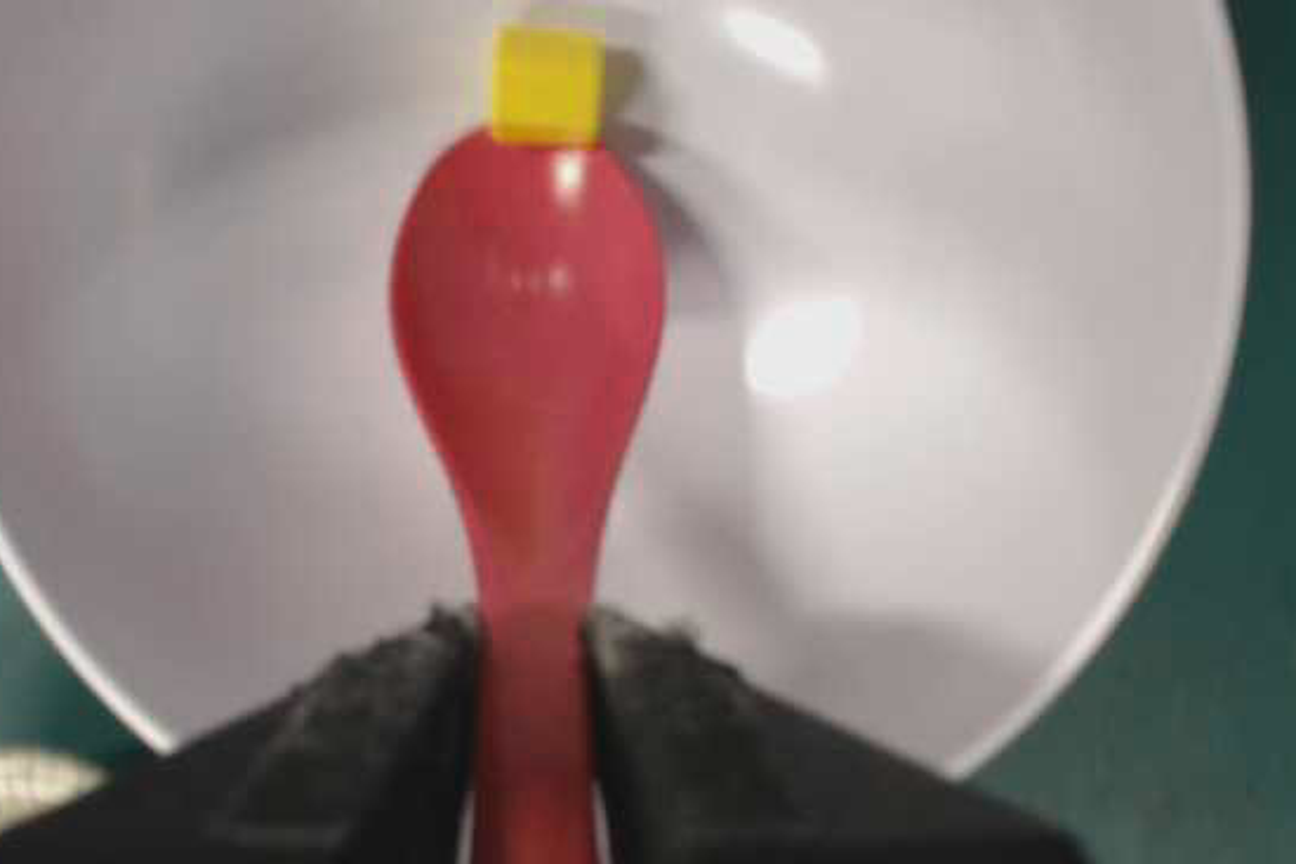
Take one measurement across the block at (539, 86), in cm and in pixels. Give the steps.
Physical size ≈ 1.4 cm
Endpoints: (490, 82), (603, 92)
Apparent size = √((603 - 490)² + (92 - 82)²) = 113 px
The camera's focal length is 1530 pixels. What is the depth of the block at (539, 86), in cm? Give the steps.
Distance from the camera = focal length × physical size / apparent size = 1530 × 1.4 / 113 = 19.0 cm
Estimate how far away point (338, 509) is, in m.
0.234
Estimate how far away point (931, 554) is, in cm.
20.9
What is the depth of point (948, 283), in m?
0.215
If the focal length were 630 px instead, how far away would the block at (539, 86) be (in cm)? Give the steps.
Distance from the camera = focal length × physical size / apparent size = 630 × 1.4 / 113 = 7.8 cm
